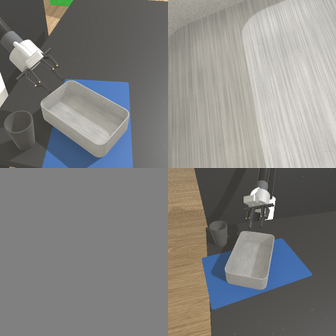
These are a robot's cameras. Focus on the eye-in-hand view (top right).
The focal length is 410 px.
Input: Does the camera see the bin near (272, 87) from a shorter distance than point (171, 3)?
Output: yes
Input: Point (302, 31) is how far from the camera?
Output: 25.1 cm
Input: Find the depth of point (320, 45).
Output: 23.8 cm
